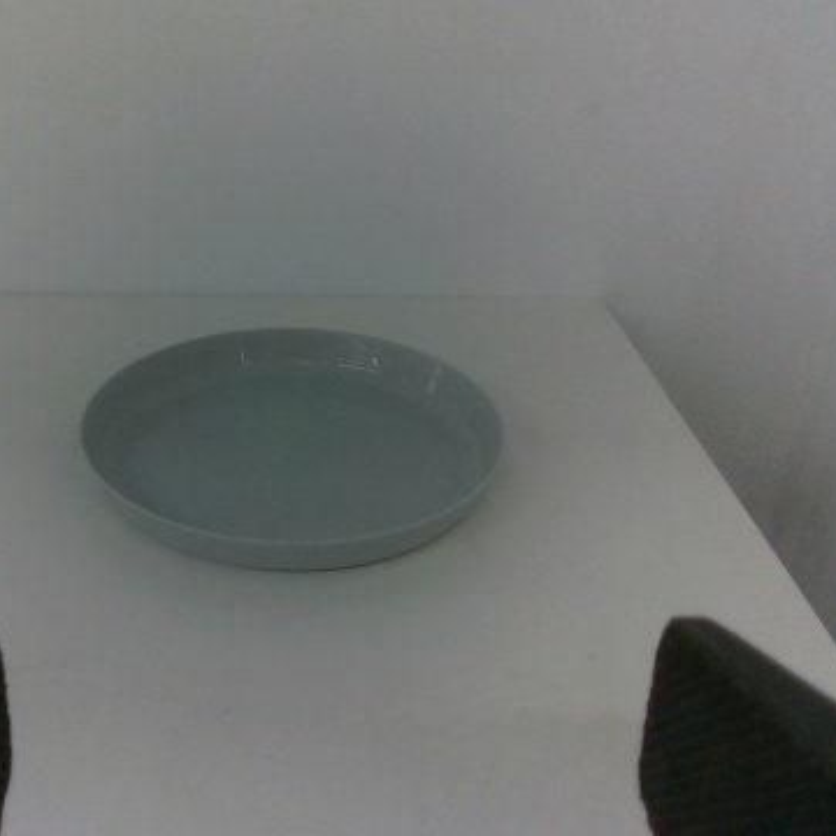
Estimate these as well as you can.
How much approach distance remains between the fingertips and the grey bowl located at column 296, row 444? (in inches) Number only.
13.8

